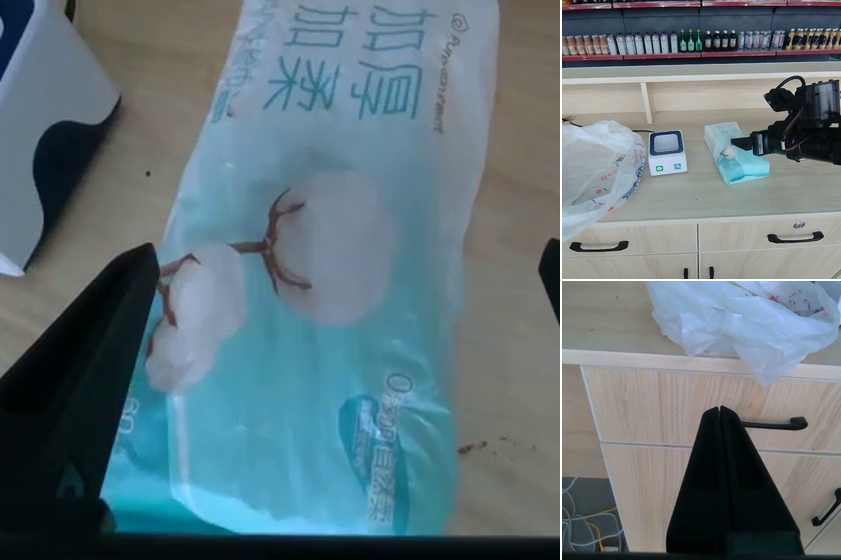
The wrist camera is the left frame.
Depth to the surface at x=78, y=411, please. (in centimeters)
8.2 centimeters
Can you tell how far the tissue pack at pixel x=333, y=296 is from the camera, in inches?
6.0 inches
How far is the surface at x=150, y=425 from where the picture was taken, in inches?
6.0 inches
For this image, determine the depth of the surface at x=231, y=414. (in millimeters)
146 millimeters
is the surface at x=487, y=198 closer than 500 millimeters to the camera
Yes
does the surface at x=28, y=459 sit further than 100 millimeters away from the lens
No
